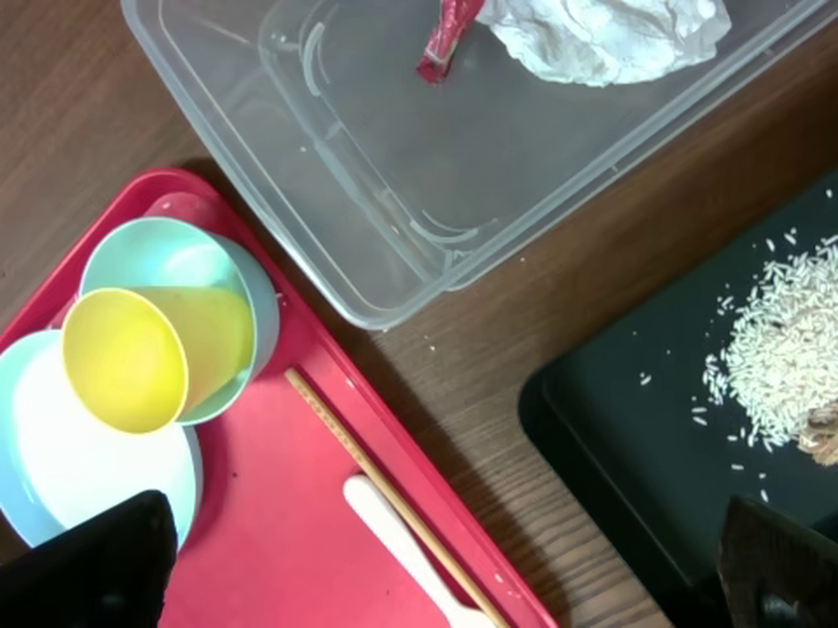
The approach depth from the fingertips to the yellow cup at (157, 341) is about 19.5cm.
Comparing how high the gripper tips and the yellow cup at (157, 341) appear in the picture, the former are lower.
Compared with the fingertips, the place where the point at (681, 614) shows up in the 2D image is lower.
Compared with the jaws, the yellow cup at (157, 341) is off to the left.
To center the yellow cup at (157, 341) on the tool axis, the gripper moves 15.5cm to the left and 6.8cm down.
